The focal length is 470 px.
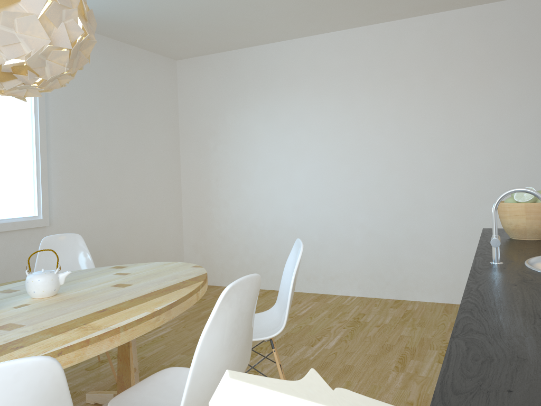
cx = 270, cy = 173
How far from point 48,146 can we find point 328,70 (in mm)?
2766

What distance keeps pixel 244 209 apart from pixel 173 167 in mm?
1014

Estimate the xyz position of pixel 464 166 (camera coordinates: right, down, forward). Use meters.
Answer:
(1.77, -0.07, 4.26)

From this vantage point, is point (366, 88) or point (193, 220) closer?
point (366, 88)

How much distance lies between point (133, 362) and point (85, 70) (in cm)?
297

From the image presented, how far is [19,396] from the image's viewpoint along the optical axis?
2.88 ft

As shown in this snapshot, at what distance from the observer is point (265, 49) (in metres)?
5.15

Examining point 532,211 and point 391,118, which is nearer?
point 532,211

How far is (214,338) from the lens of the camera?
56.5 inches

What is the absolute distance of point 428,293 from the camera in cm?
441

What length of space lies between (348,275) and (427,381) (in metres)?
2.03

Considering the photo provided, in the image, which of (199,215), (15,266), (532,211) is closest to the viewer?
(532,211)

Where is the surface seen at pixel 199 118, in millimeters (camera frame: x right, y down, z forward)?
(-842, -649, 5544)

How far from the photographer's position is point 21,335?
5.15 feet

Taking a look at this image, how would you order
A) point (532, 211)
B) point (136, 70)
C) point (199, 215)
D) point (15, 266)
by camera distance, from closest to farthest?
1. point (532, 211)
2. point (15, 266)
3. point (136, 70)
4. point (199, 215)

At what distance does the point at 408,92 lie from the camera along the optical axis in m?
4.48

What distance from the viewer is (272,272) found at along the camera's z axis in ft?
16.8

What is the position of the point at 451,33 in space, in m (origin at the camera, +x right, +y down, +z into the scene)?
(1.67, -1.29, 4.30)

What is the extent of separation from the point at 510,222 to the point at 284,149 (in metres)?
3.41

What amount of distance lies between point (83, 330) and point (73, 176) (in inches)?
115

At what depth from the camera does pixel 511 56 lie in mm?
4093

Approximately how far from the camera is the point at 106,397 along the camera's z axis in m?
2.56

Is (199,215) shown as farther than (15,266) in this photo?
Yes
